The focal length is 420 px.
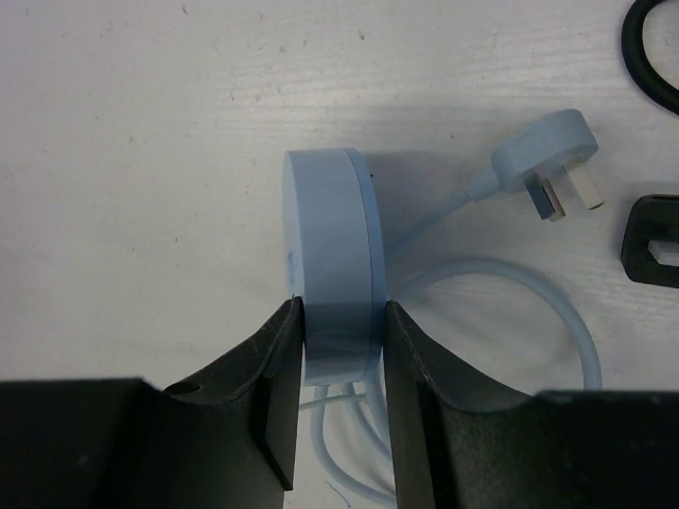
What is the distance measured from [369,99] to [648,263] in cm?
14.0

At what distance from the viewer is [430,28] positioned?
183 millimetres

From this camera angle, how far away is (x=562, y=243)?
187 mm

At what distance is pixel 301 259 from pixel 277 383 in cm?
6.2

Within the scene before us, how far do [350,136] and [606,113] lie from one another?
0.11 m

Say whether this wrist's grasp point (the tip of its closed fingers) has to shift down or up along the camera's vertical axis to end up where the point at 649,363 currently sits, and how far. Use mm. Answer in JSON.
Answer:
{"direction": "down", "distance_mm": 28}

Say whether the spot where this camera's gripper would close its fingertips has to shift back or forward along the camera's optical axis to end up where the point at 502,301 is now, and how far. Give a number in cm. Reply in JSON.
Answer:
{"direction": "forward", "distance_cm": 5.6}

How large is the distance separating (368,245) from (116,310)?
270mm

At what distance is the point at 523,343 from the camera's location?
0.679 ft

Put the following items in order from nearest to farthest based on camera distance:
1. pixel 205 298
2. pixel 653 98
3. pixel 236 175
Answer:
pixel 653 98 < pixel 236 175 < pixel 205 298

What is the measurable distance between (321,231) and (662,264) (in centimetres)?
13.3

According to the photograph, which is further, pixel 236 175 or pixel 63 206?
pixel 63 206

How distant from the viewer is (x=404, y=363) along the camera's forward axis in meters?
0.09

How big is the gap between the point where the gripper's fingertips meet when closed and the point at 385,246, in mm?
79

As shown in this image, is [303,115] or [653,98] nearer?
[653,98]

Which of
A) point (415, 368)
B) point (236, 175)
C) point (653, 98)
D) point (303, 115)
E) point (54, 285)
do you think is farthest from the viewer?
point (54, 285)

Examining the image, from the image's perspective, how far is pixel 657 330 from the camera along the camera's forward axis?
182 millimetres

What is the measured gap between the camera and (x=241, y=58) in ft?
0.73

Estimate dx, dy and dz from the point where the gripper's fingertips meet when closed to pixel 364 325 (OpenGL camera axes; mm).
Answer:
(6, 0, 32)

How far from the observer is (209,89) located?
0.24 m

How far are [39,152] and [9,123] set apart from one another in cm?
3.5

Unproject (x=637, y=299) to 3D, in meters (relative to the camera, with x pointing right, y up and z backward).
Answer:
(0.127, -0.017, -0.182)

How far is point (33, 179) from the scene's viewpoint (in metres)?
0.32

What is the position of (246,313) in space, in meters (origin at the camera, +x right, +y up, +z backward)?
(-0.066, -0.034, -0.273)

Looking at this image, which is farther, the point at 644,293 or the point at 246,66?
the point at 246,66

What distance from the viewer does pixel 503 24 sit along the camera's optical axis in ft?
0.56

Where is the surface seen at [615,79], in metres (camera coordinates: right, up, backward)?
(0.106, 0.072, -0.163)
